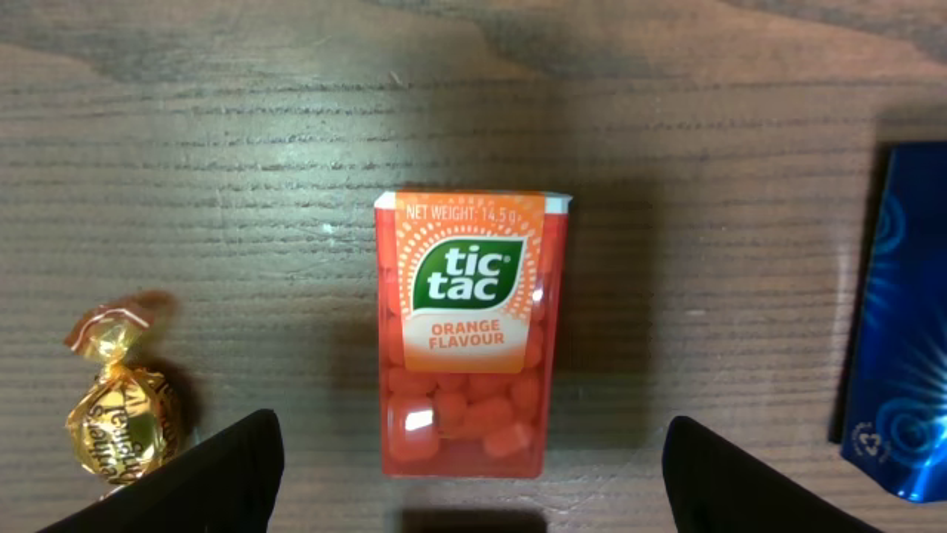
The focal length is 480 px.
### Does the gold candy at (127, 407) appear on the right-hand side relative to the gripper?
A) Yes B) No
B)

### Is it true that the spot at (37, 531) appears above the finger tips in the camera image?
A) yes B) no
B)

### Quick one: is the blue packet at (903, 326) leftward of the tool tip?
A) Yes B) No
B)

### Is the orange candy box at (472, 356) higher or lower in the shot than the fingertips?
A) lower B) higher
B)

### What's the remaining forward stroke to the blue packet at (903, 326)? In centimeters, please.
2.3 centimeters

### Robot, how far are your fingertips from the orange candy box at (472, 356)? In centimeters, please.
1.8 centimeters

